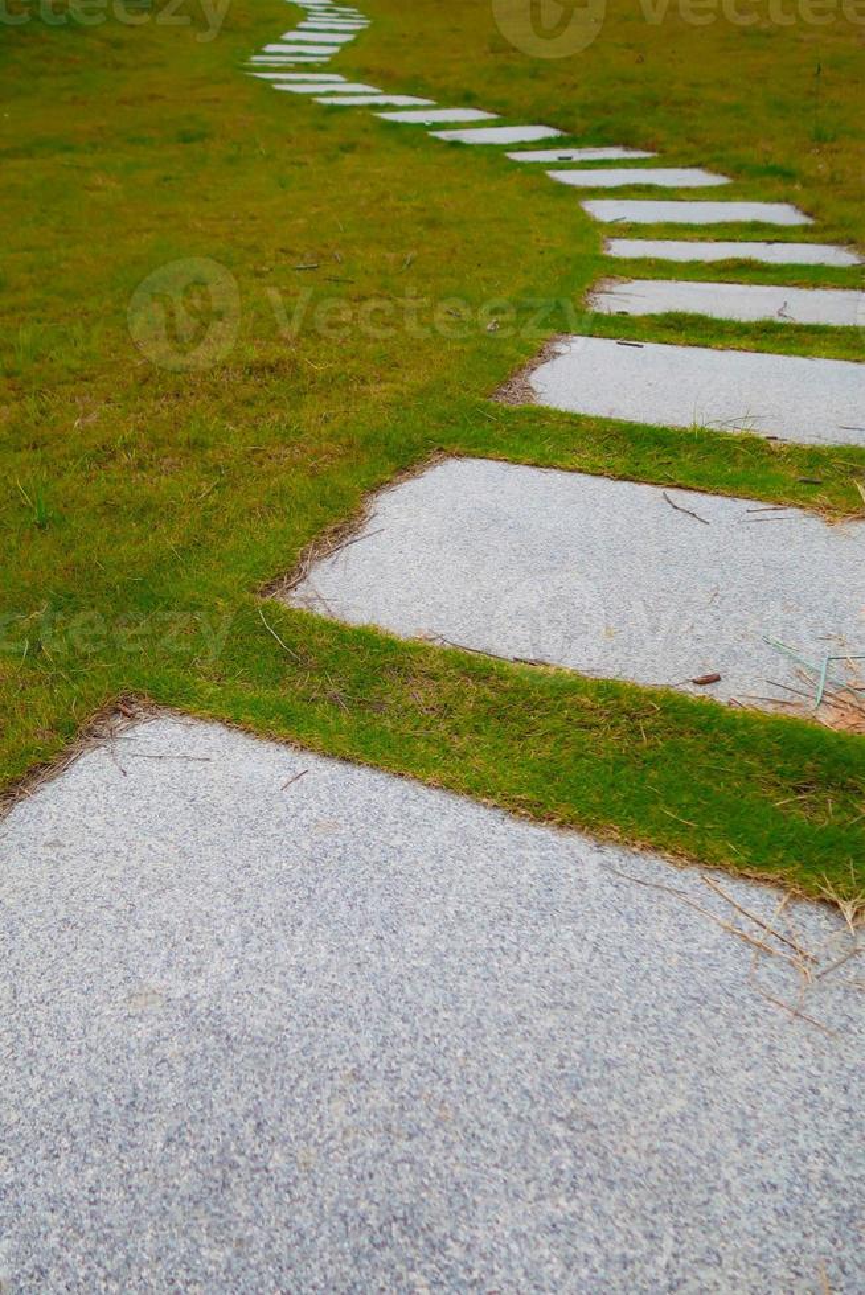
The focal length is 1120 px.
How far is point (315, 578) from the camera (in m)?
1.974
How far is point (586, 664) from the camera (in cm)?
180.3
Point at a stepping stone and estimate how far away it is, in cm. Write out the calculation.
Position in the image: (692, 212)
Opposite edges: (583, 209), (811, 220)
Size in the image = sqrt((811 - 583)**2 + (220 - 209)**2) = 228 px
Physical size ~ 78.0 cm
Distance = focal length * physical size / size in the image = 1120 * 78.0 / 228 = 383.2 cm
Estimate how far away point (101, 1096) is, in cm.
139.5
